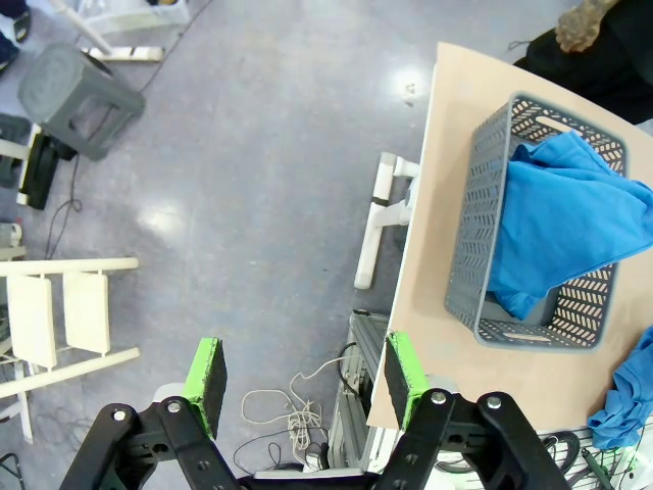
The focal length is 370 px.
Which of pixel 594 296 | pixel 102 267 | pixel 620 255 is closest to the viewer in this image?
pixel 620 255

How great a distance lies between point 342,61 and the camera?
132.5cm

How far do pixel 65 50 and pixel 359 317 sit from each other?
138.0cm

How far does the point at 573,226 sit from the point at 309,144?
3.757ft

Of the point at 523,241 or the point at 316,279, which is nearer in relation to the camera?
the point at 523,241

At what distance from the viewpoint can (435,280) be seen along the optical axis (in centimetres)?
50.5

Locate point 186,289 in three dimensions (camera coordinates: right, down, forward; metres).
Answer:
(-0.533, 0.160, 1.333)

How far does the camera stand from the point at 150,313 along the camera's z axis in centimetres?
133.1

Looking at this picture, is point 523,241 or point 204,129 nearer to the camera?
point 523,241

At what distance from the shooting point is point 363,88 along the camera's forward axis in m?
1.336

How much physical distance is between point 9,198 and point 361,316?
1692mm

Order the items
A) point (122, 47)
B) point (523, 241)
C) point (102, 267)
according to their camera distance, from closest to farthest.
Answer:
point (523, 241), point (102, 267), point (122, 47)

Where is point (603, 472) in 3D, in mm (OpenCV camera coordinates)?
(773, 628, 671)

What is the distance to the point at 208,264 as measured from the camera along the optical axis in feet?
4.374

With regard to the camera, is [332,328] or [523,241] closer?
[523,241]

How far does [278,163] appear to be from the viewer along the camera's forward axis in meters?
1.334

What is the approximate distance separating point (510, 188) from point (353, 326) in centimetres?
93.5

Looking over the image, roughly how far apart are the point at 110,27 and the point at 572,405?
2.023 m

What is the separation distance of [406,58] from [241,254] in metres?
1.013

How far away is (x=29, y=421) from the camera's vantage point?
131.5 centimetres

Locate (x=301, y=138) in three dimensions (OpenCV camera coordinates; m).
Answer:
(-0.093, -0.404, 1.334)

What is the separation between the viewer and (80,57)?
2.954ft

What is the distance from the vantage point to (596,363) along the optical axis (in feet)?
1.740
